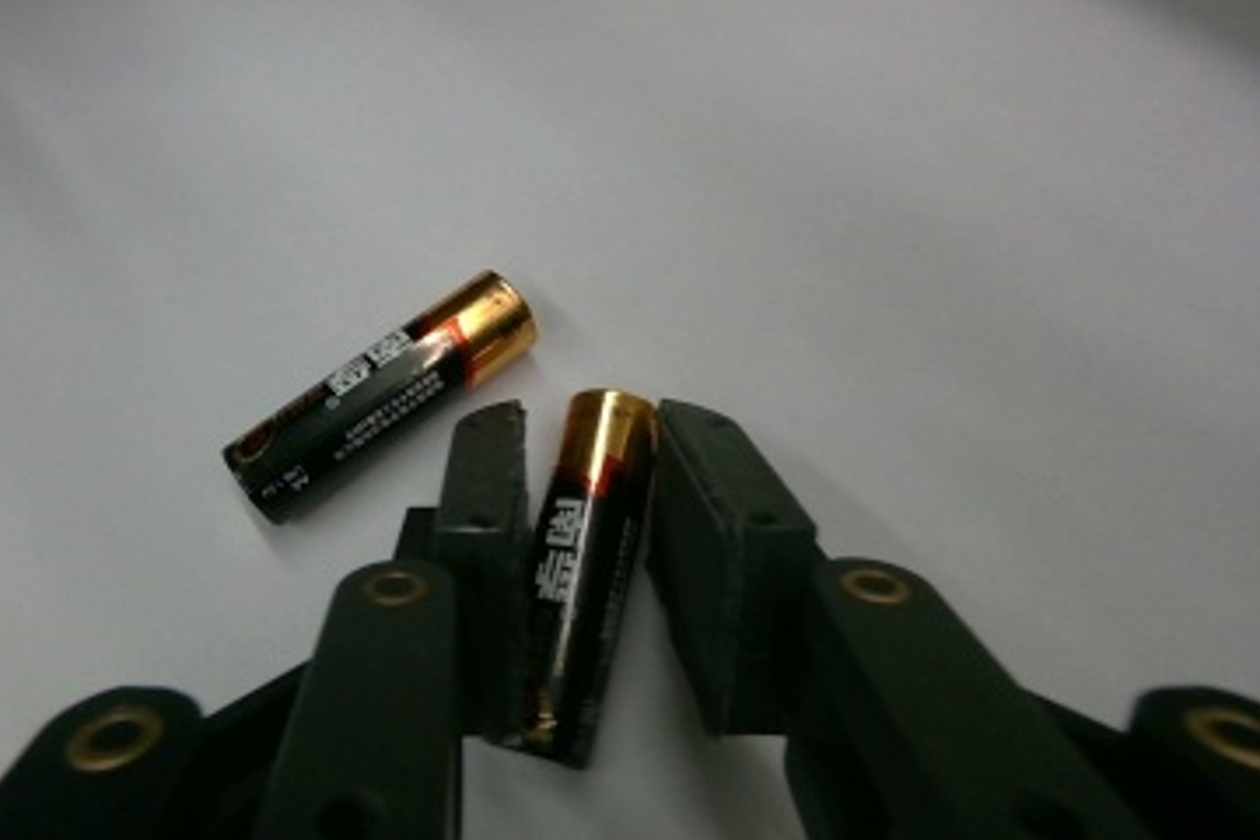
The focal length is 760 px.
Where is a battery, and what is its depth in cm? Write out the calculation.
Position in the image: (460, 341)
Edges: (245, 491), (519, 297)
Apparent size = √((519 - 245)² + (491 - 297)²) = 336 px
Real size ≈ 5.0 cm
Distance from the camera = focal length · real size / apparent size = 760 · 5.0 / 336 = 11.3 cm
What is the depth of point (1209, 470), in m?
0.11
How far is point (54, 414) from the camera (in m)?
0.13
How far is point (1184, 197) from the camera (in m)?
0.13
